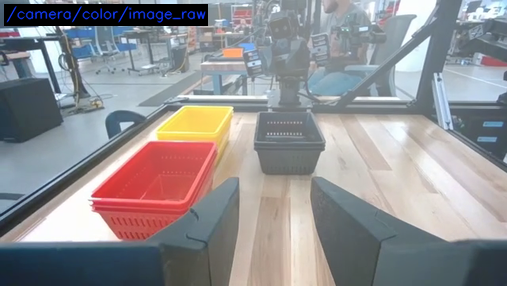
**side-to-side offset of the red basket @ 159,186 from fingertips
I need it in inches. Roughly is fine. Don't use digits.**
Six inches left

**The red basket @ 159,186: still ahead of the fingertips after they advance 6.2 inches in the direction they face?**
Yes

